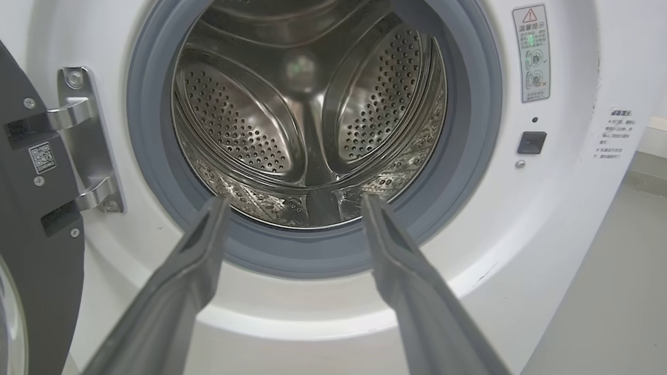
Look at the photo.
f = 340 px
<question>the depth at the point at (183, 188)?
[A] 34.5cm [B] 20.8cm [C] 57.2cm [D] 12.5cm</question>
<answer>A</answer>
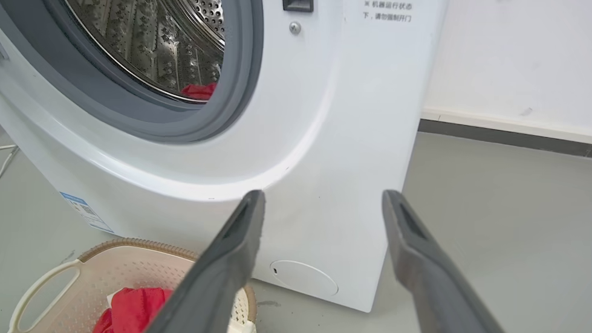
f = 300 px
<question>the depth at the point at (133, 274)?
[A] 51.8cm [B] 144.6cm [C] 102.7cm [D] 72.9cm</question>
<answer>A</answer>
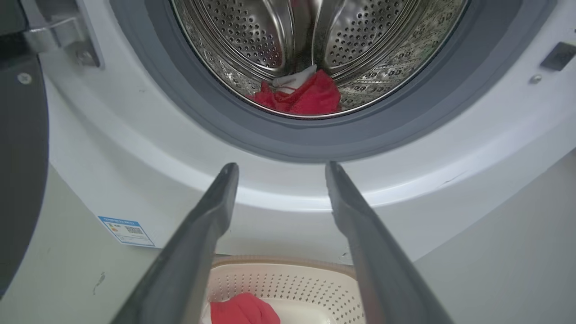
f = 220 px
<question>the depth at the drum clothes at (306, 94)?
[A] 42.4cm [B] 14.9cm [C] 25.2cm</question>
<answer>A</answer>
